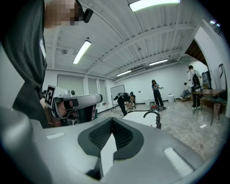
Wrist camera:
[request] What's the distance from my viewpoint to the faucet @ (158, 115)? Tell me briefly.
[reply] The camera is separated from the faucet @ (158, 115) by 0.51 metres.
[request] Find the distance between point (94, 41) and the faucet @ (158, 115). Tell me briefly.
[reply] The distance from point (94, 41) to the faucet @ (158, 115) is 2.48 metres.
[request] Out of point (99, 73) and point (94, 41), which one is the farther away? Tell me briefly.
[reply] Between point (99, 73) and point (94, 41), the more distant from the lens is point (99, 73).
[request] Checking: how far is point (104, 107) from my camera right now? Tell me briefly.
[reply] The camera is separated from point (104, 107) by 4.23 metres.
